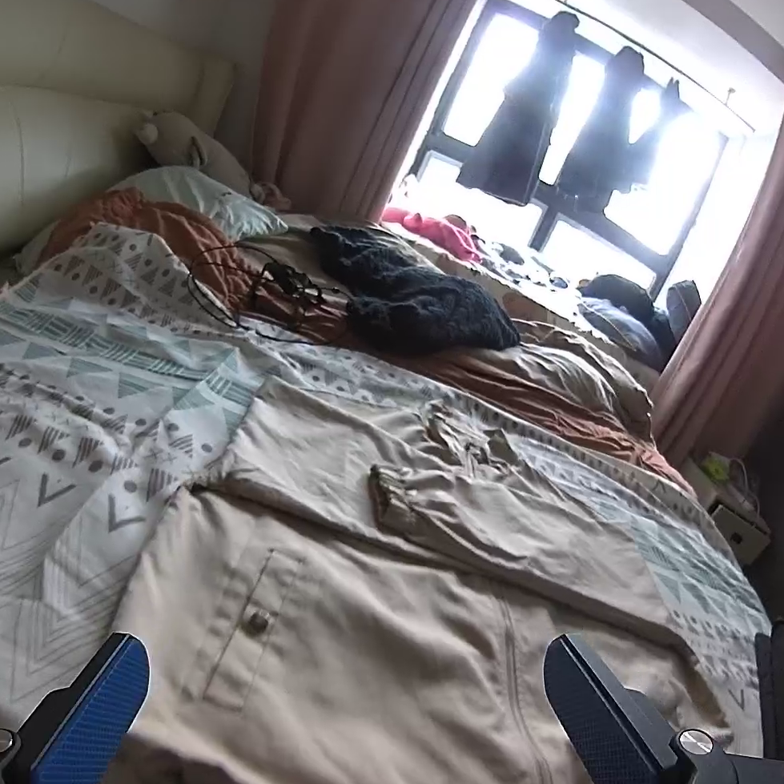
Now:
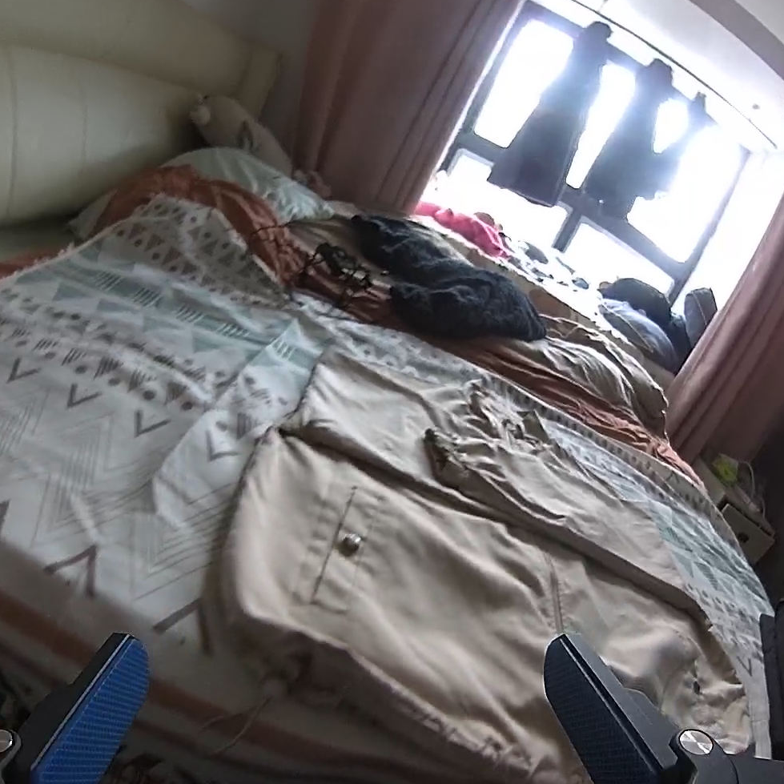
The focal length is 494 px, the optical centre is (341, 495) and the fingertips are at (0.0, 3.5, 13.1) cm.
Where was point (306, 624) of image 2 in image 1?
[192, 727]
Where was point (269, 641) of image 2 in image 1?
[137, 756]
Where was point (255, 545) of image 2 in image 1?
[140, 636]
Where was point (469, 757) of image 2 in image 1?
out of view
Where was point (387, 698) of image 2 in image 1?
out of view
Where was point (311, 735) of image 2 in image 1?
out of view
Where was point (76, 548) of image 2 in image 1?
out of view
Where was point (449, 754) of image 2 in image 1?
out of view
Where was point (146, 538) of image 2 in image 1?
[31, 630]
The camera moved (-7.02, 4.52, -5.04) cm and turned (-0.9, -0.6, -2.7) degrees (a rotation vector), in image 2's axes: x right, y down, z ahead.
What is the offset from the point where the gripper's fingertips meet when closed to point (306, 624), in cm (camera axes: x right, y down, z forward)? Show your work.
Match in image 1: (192, 727)
Lens distortion: too large to triangulate
Depth by eye ≈ 32.2 cm
Right of the camera ≈ -2.3 cm
Down from the camera ≈ 8.7 cm
From the fingertips = (right, down, depth) − fingertips = (-2.3, 8.7, 32.2) − (0.0, 3.5, 13.1) = (-2.3, 5.2, 19.1) cm
Would the fingertips close on that exact spot? no
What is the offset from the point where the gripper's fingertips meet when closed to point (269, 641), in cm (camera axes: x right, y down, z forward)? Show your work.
Match in image 1: (137, 756)
Lens distortion: too large to triangulate
Depth by eye ≈ 27.4 cm
Right of the camera ≈ -4.1 cm
Down from the camera ≈ 8.4 cm
From the fingertips = (right, down, depth) − fingertips = (-4.1, 8.4, 27.4) − (0.0, 3.5, 13.1) = (-4.1, 4.9, 14.3) cm
Would the fingertips close on that exact spot? no
